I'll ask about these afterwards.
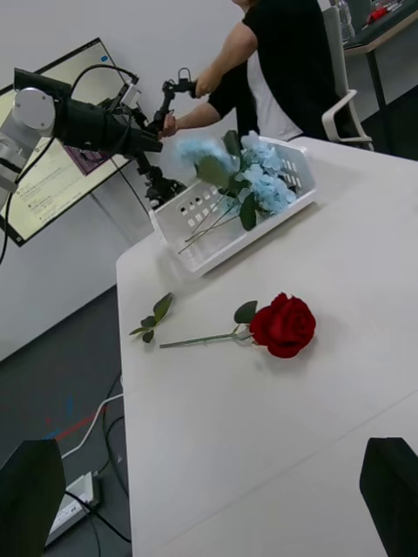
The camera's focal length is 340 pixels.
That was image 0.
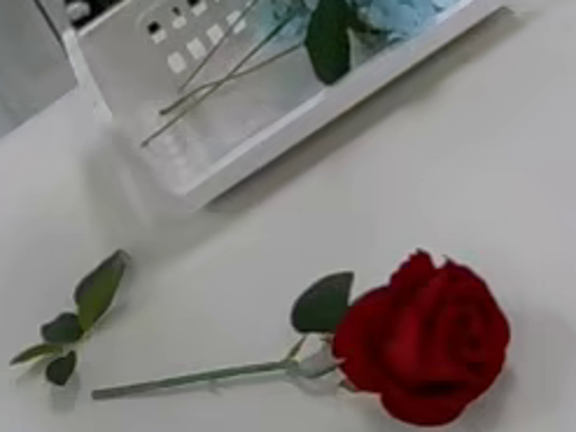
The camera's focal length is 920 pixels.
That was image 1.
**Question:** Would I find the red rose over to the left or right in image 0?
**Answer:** right

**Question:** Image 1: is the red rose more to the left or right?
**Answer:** right

